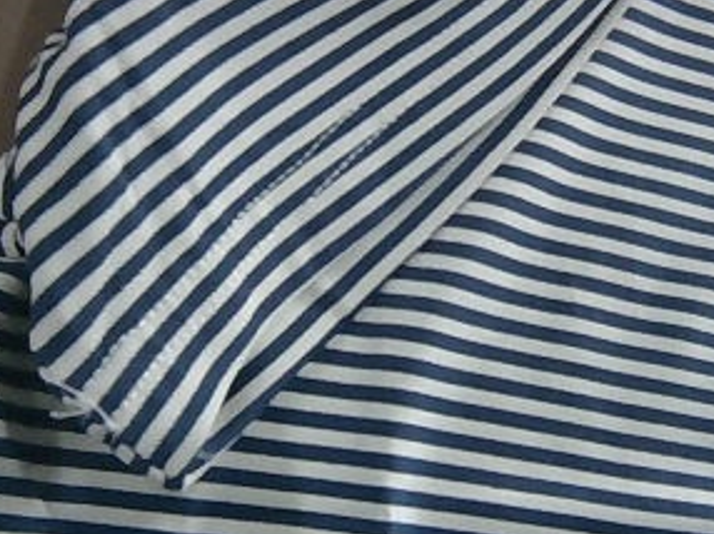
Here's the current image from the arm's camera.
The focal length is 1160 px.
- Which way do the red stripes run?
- The stripes are navy blue, not red.
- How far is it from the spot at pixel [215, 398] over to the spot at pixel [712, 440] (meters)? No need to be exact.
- Around 0.11 metres.
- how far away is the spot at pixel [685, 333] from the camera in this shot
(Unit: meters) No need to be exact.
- Around 0.25 metres.
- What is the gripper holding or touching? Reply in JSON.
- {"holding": null, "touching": null}
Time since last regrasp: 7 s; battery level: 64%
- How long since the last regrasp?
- The last regrasp was 7 s ago.
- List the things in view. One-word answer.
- Fabric
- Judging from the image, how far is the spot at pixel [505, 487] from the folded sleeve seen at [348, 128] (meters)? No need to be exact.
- Around 0.08 metres.
